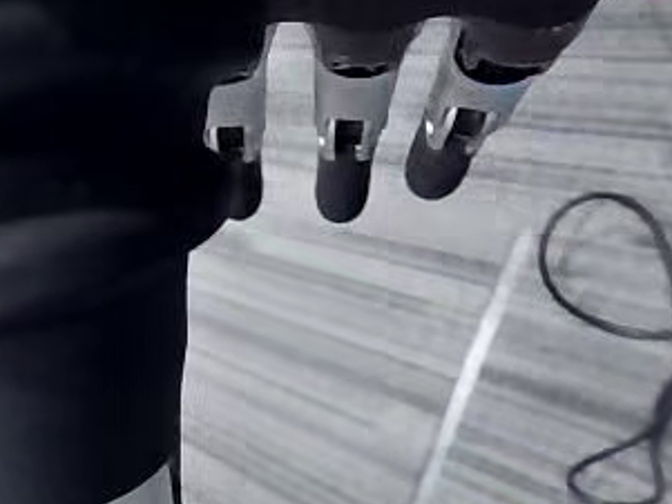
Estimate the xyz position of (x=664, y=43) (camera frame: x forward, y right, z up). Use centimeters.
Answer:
(61.2, 25.2, 15.8)

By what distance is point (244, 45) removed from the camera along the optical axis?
2.60 inches

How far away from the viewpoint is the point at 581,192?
621 mm

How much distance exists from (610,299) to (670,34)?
0.211 meters

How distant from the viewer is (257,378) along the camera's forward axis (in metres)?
0.776

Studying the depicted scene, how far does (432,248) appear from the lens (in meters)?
0.686

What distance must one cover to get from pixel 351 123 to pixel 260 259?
0.666 m

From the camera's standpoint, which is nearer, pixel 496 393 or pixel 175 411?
pixel 175 411

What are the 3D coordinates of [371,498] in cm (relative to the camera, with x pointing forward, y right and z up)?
(65.7, 3.8, -24.6)

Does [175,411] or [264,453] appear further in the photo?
[264,453]

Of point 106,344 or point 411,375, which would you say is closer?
point 106,344

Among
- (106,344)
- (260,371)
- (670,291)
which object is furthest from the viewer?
(260,371)

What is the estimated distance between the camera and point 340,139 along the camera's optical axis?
0.528ft

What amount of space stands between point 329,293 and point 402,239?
9.8cm

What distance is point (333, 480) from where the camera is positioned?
68.6cm

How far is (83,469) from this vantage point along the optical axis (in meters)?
0.060

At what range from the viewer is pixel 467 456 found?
0.615m

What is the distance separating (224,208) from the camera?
66 millimetres

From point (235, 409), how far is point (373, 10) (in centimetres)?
73.9

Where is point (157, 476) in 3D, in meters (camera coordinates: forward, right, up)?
(0.067, -0.019, -0.024)

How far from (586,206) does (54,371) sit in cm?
60.7

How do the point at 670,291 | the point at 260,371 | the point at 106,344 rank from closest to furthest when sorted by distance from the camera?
the point at 106,344, the point at 670,291, the point at 260,371
